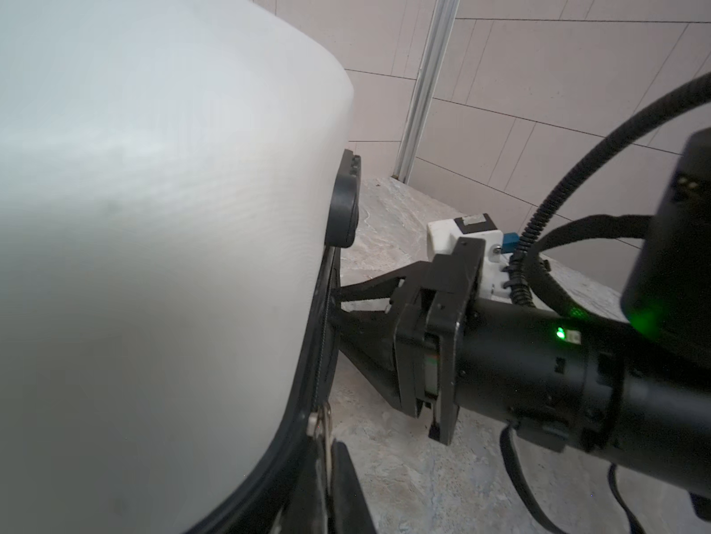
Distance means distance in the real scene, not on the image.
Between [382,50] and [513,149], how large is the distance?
1.056 feet

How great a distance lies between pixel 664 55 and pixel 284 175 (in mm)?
672

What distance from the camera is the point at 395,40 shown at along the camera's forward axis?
647 mm

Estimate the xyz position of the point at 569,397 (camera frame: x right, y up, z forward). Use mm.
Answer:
(90, -52, 135)

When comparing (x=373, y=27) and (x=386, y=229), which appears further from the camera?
(x=373, y=27)

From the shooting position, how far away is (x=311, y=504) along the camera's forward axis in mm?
61

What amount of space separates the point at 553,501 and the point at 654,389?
13.8 cm

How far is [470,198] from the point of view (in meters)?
0.72

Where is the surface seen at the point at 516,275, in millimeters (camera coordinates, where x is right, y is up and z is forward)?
(87, -5, 175)

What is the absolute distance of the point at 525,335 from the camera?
0.15 meters

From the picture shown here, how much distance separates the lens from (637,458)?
12.8 cm

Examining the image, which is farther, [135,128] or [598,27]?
[598,27]

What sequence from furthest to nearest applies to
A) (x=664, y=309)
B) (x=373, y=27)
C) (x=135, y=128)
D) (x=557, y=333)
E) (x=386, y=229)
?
(x=373, y=27) → (x=386, y=229) → (x=557, y=333) → (x=664, y=309) → (x=135, y=128)

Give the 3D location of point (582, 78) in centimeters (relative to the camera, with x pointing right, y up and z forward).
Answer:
(36.8, 28.6, 55.3)

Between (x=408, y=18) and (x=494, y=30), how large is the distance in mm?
166

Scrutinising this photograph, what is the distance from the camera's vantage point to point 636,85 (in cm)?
51.3

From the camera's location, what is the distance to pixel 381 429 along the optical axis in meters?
0.22

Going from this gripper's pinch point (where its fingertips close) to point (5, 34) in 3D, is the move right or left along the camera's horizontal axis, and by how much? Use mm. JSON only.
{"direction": "left", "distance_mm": 40}

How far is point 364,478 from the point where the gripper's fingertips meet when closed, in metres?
0.12

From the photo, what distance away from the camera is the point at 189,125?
0.05 metres

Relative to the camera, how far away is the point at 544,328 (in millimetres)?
146

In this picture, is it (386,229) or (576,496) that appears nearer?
(576,496)

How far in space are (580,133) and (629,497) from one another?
1.734ft

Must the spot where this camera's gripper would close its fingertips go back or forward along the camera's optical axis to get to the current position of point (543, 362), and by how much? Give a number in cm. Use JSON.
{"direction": "forward", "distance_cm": 4.9}

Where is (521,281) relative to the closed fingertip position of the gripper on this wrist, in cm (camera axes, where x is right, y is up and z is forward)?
(9.9, 4.8, 8.1)

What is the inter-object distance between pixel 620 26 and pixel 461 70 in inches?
9.65

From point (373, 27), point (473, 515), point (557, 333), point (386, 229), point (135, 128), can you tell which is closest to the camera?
point (135, 128)
